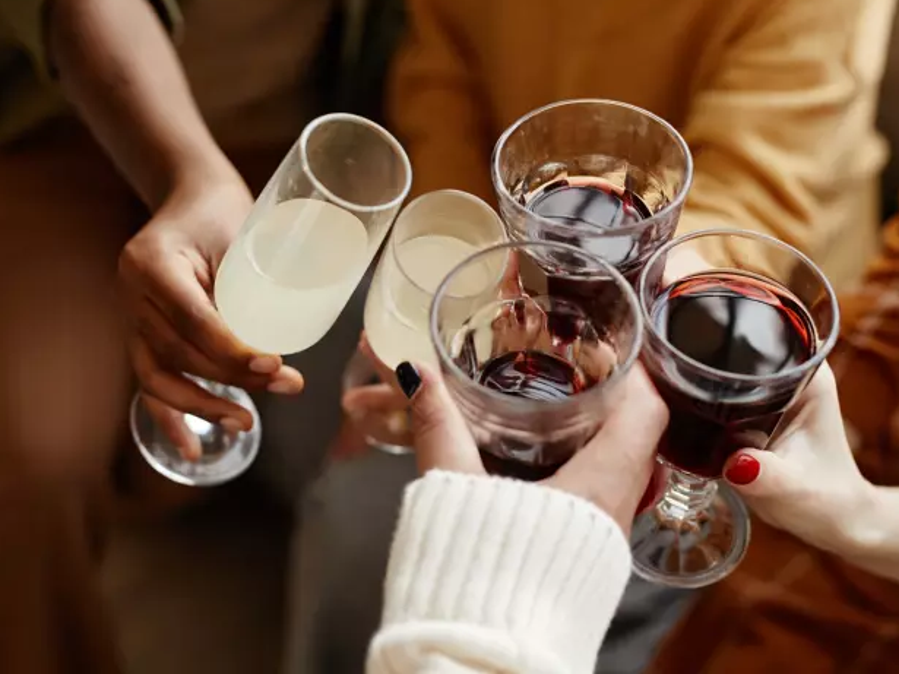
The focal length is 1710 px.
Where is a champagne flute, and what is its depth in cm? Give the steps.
Pixel: (290, 272)
Edge pixels: (173, 480), (374, 123)
Size in the image = sqrt((374 - 173)^2 + (480 - 123)^2) = 410 px
True size ≈ 18.4 cm
Distance from the camera = focal length * true size / size in the image = 1710 * 18.4 / 410 = 76.7 cm
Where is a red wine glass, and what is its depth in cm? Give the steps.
Pixel: (722, 385)
Edge pixels: (679, 584), (755, 233)
Size in the image = sqrt((755 - 679)^2 + (584 - 233)^2) = 359 px
True size ≈ 15.1 cm
Distance from the camera = focal length * true size / size in the image = 1710 * 15.1 / 359 = 71.9 cm
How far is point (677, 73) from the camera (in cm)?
97.6
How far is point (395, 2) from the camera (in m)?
1.076
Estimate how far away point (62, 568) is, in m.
1.038
